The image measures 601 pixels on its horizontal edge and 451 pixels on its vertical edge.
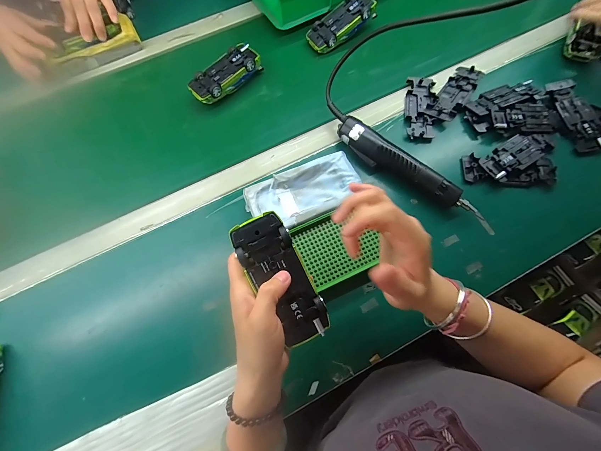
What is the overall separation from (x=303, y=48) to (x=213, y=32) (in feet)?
0.599

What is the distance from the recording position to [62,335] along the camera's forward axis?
1.164ft

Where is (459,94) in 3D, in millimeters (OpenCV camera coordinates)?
(265, -220, 456)

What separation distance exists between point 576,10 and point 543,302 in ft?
1.691

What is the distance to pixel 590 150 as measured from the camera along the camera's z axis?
0.418 meters

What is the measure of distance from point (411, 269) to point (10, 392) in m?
0.491

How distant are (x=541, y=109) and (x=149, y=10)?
92.6 cm

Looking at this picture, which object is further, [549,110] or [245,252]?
[549,110]

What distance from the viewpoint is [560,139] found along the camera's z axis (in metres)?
0.427

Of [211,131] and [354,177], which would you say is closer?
[354,177]

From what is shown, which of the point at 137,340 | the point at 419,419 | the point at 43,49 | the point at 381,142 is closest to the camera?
the point at 419,419

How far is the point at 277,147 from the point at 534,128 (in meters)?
0.398

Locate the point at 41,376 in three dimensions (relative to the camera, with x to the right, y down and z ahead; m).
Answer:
(-0.319, 0.186, 0.336)

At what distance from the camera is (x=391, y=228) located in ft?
0.672

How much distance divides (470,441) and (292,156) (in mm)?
383

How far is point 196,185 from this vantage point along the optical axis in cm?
43.0

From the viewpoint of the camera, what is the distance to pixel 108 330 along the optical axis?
1.167 feet

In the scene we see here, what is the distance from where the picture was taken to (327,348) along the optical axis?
336 mm

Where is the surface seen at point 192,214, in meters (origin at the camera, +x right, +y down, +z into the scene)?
(-0.161, -0.016, 0.408)

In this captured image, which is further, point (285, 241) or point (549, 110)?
point (549, 110)

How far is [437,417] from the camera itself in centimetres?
20.8

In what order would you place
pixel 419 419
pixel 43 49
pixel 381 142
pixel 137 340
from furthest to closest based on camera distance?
pixel 43 49 → pixel 381 142 → pixel 137 340 → pixel 419 419

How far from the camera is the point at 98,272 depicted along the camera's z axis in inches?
15.03
